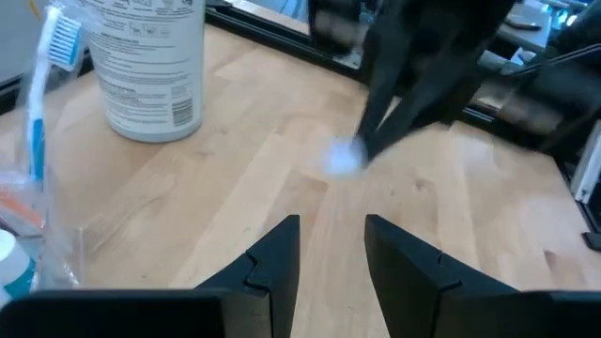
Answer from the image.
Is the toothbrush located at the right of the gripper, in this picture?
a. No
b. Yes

a. No

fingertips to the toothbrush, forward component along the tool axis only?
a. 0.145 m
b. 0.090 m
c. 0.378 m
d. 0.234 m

b. 0.090 m

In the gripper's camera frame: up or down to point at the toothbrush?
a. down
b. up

b. up

